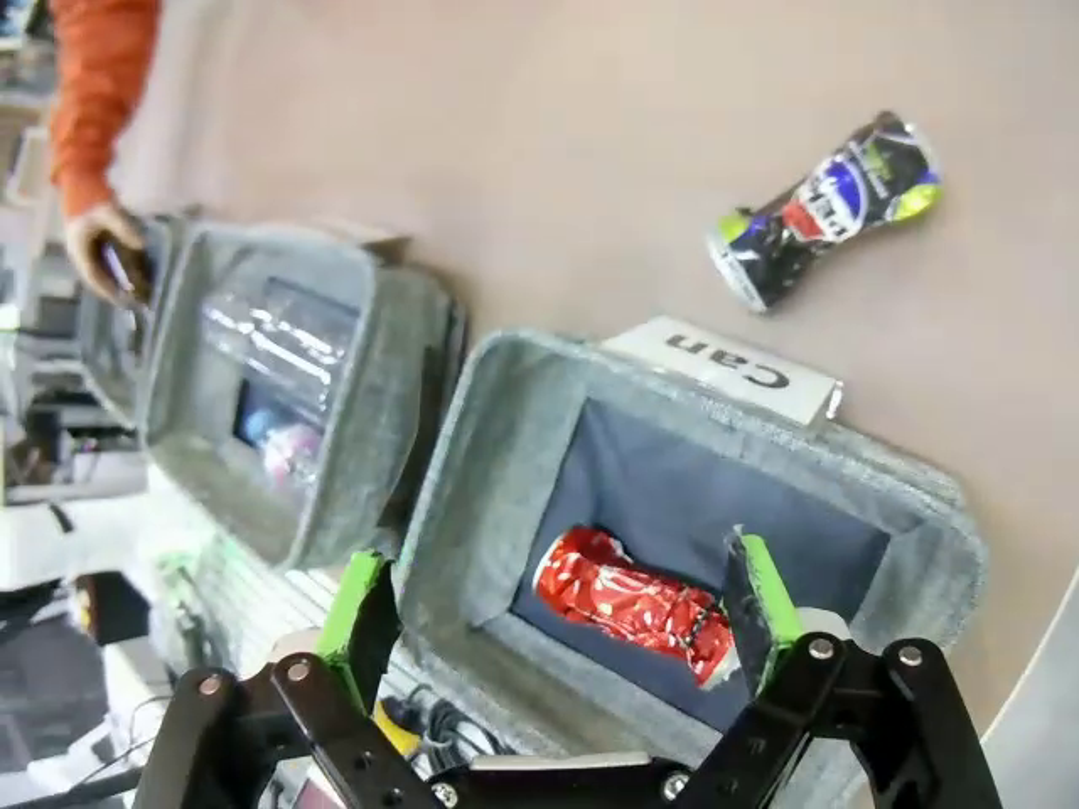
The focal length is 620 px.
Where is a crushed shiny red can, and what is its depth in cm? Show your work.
Position in the image: (638, 605)
Edge pixels: (616, 639), (656, 570)
Apparent size = √((656 − 616)² + (639 − 570)²) = 80 px
Actual size ≈ 4.6 cm
Distance from the camera = focal length × actual size / apparent size = 620 × 4.6 / 80 = 35.6 cm
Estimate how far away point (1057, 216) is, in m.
0.242
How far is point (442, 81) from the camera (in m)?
0.450
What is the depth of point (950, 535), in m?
0.242
